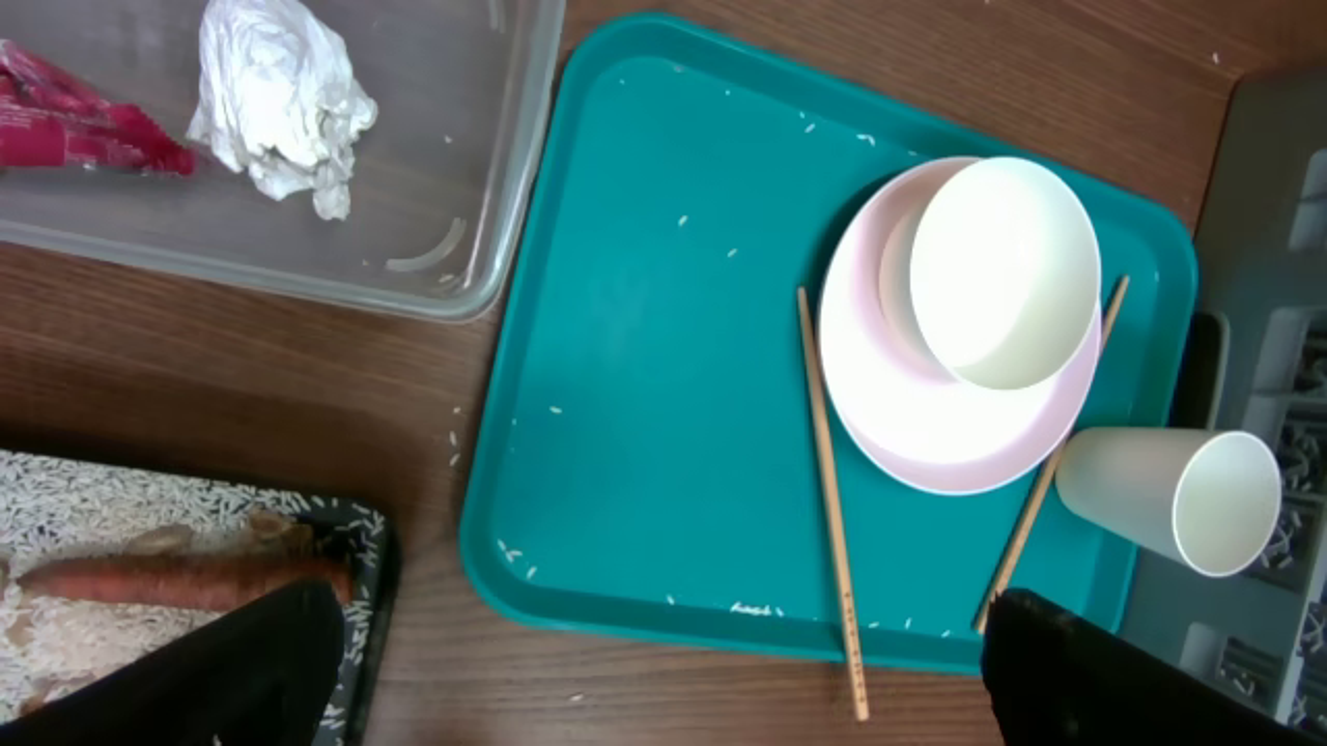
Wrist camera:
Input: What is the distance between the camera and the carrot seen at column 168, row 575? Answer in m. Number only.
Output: 0.286
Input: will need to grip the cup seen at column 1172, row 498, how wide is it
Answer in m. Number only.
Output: 0.067
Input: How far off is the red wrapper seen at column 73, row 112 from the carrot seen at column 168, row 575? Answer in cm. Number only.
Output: 18.6
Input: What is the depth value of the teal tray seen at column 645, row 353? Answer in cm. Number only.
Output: 34.4
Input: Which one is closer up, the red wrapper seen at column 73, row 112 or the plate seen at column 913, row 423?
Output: red wrapper
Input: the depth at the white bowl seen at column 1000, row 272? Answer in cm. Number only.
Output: 38.6
